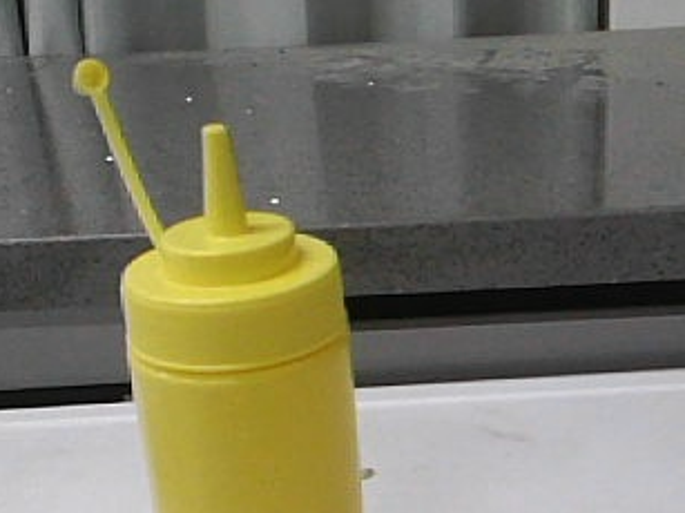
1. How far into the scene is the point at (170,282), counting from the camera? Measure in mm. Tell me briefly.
Relative to the camera, the point at (170,282) sits at a depth of 299 millimeters.
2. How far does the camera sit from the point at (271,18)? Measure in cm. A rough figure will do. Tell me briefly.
The point at (271,18) sits 120 centimeters from the camera.
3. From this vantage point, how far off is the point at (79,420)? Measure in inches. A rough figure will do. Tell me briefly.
The camera sees the point at (79,420) at a depth of 23 inches.
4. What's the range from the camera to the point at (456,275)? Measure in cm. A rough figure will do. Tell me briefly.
The point at (456,275) has a depth from the camera of 57 centimeters.
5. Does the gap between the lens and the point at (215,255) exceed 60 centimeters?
nope
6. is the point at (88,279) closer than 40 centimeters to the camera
nope
